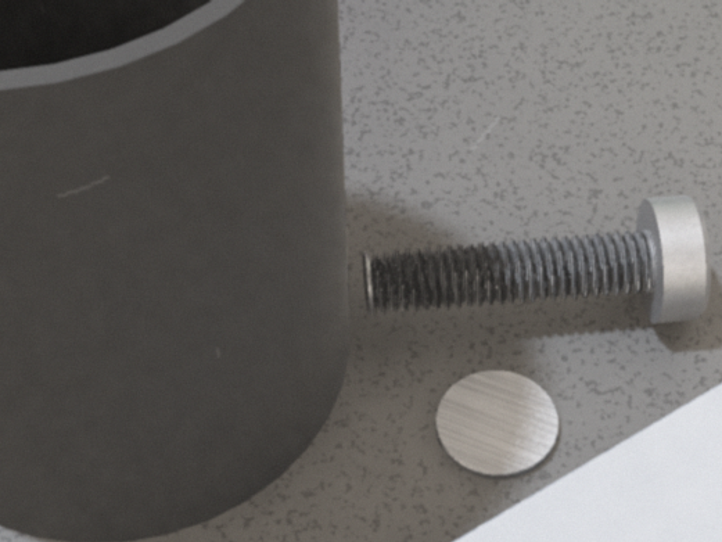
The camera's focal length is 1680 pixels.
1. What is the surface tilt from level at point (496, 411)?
approx. 0°
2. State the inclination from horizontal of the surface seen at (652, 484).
approx. 0°
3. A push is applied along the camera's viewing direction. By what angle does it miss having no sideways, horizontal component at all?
approx. 37°
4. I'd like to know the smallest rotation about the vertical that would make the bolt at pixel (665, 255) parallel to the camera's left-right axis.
approx. 5°
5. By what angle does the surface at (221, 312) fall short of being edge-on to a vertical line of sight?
approx. 0°
